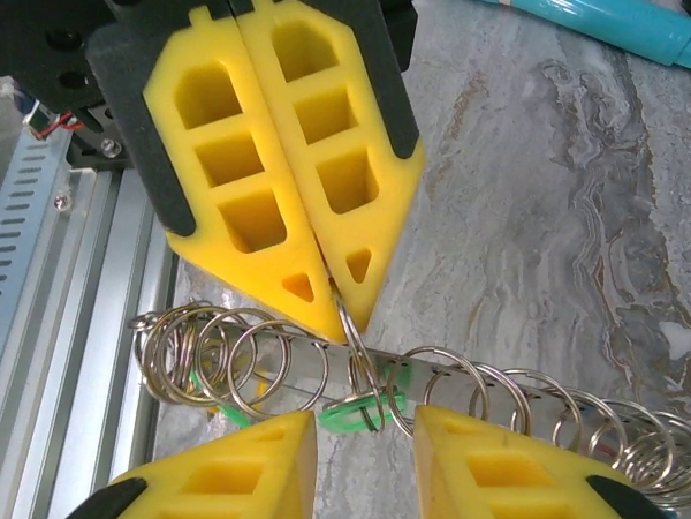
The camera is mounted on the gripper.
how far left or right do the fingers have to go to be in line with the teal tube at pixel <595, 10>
Right: 6.9 inches
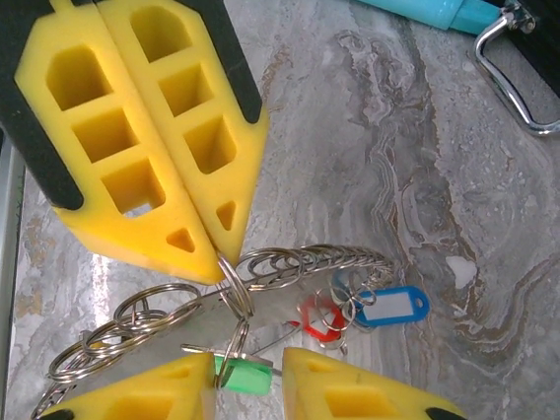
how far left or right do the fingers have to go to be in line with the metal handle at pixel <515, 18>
Right: 8.2 inches
